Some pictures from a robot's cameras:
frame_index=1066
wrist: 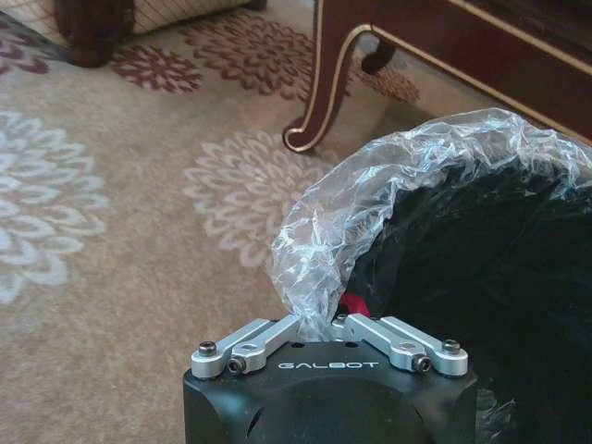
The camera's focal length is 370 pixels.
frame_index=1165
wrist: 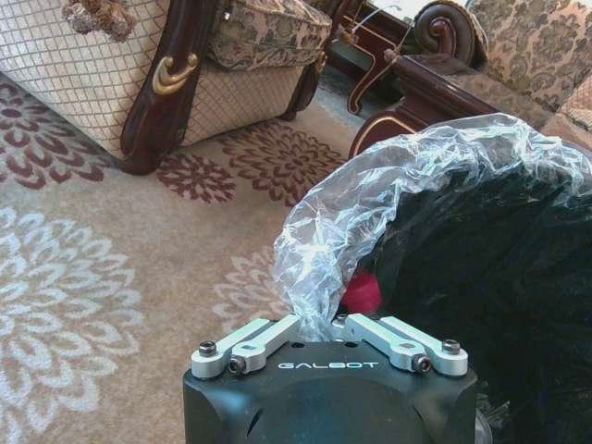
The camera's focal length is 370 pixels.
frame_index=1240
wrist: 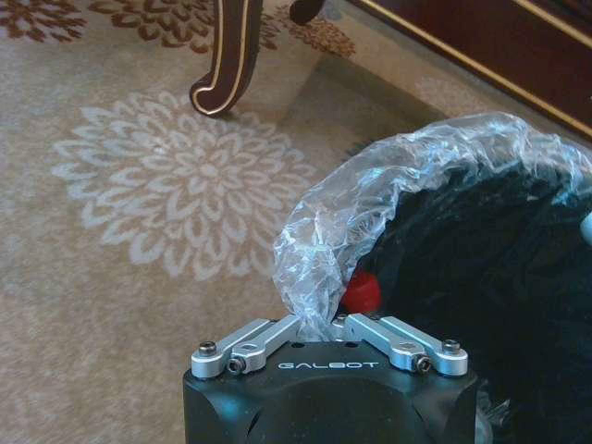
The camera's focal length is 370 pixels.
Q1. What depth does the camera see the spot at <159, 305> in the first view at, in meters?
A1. Approximately 0.518 m.

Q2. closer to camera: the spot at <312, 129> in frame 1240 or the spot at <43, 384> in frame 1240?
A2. The spot at <43, 384> in frame 1240 sits closer.

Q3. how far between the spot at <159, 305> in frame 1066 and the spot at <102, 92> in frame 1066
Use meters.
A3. Somewhere around 0.532 m.

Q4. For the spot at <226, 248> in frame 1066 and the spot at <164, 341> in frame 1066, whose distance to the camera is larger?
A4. Looks like the spot at <226, 248> in frame 1066.

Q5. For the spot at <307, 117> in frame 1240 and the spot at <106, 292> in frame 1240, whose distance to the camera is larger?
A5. My answer is the spot at <307, 117> in frame 1240.

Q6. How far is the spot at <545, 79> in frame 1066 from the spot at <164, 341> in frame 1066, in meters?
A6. 0.719 m

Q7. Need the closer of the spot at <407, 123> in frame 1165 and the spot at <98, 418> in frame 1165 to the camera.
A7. The spot at <98, 418> in frame 1165 is closer to the camera.

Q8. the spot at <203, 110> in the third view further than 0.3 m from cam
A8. Yes

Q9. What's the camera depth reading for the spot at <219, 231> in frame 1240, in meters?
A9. I'd say 0.573 m.

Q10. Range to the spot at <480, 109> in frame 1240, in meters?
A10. Estimated at 1.422 m.

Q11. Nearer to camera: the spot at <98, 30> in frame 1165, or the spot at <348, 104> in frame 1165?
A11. The spot at <98, 30> in frame 1165, I think.

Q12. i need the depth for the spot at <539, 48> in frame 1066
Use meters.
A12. Looks like 0.573 m.

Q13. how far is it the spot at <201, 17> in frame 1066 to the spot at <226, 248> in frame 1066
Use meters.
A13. Straight line: 0.950 m.

